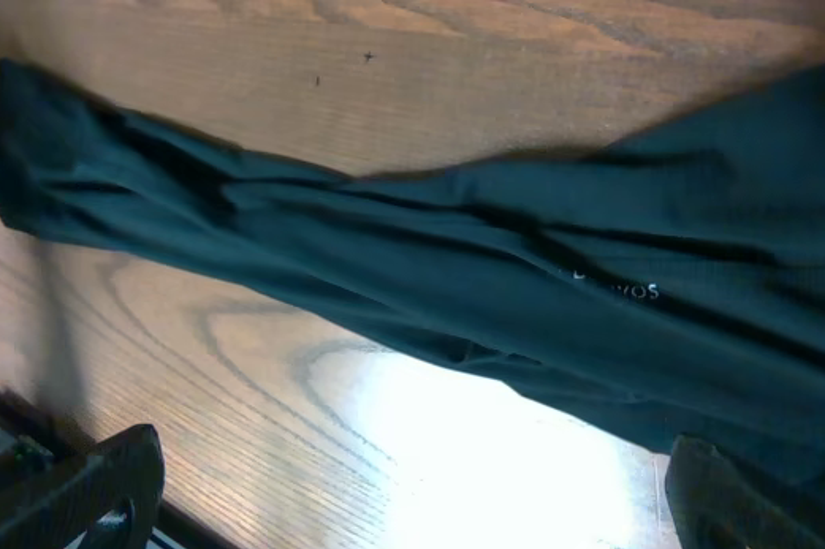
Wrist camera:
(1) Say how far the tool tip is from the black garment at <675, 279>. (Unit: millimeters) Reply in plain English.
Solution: Distance is 182mm.
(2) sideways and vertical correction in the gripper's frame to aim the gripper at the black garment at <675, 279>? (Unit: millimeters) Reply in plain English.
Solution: You'd move 116mm to the right and 23mm down.
